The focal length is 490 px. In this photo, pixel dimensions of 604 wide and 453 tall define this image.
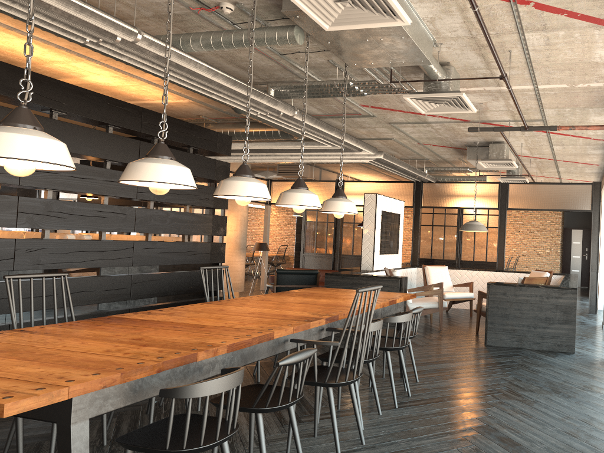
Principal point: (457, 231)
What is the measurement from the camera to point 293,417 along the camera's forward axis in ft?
8.81

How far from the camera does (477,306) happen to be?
734 cm

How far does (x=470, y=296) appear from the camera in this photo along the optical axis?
8935 millimetres

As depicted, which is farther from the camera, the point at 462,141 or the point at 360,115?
the point at 462,141

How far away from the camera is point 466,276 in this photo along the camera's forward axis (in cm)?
1011

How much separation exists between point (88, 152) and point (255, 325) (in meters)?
3.70

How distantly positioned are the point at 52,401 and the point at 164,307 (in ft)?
16.7

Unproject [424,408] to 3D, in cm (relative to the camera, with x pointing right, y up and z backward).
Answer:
(-25, -141, -390)

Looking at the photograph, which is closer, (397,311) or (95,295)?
(397,311)

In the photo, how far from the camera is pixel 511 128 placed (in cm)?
605

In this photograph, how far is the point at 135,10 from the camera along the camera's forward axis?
3617 mm

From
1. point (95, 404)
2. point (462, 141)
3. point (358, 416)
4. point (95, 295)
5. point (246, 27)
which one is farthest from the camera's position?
point (462, 141)

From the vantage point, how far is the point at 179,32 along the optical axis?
173 inches

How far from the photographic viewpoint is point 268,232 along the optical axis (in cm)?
1213

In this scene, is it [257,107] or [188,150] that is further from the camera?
[188,150]

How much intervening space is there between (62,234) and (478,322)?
5151mm

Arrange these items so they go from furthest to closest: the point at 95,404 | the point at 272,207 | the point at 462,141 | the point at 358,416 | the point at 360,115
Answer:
1. the point at 272,207
2. the point at 462,141
3. the point at 360,115
4. the point at 358,416
5. the point at 95,404

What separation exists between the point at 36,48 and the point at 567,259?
15.2m

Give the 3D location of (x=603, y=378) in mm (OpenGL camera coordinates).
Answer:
(1494, -1510, -5022)

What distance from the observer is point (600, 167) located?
1051 centimetres

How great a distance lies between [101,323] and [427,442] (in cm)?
205

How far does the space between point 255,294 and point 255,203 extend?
6328 millimetres

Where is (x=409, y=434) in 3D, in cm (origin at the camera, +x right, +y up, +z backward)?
(-33, -139, -336)
